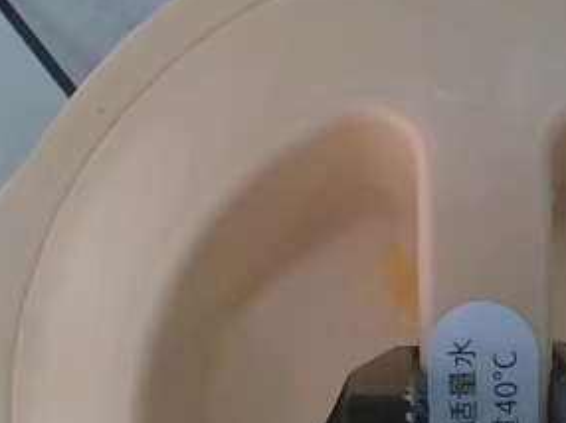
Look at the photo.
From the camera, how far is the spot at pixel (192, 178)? 103 mm
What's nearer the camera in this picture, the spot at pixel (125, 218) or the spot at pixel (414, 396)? The spot at pixel (414, 396)
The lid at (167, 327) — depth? 102 mm
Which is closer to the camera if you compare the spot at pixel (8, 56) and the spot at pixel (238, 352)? The spot at pixel (238, 352)
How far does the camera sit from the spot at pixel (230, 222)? 104 mm
